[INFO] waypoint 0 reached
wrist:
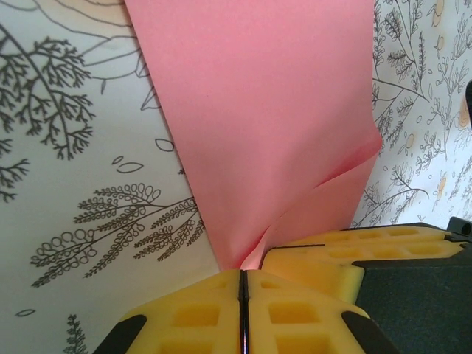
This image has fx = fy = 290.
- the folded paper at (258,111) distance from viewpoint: 9.0 cm.
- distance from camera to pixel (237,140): 8.8 cm.
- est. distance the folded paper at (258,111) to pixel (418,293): 6.8 cm.
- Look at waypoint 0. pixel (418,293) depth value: 7.7 cm.
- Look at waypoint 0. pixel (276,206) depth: 10.7 cm.
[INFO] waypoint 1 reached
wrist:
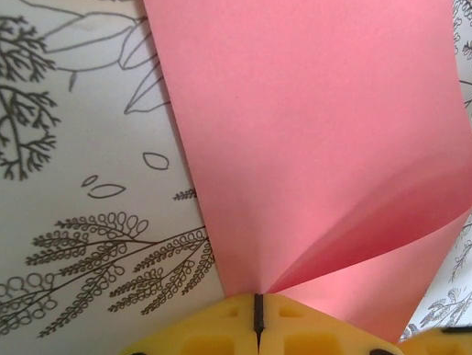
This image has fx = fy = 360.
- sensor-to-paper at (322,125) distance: 8.8 cm.
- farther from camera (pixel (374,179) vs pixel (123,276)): Pixel (374,179).
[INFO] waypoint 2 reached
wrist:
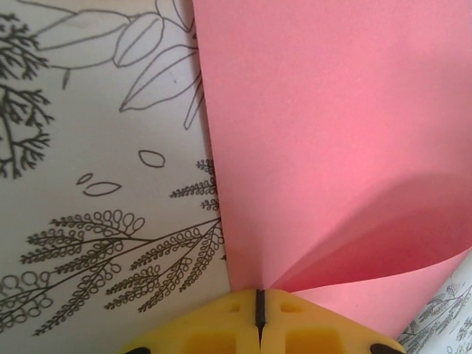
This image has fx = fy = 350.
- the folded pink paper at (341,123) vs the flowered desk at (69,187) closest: The flowered desk.
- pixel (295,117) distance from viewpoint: 8.2 cm.
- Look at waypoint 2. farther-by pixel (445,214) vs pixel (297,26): 5.4 cm.
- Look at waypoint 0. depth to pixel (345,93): 11.5 cm.
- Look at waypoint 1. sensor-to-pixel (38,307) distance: 6.4 cm.
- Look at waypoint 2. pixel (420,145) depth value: 11.7 cm.
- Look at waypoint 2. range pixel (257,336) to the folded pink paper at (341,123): 5.6 cm.
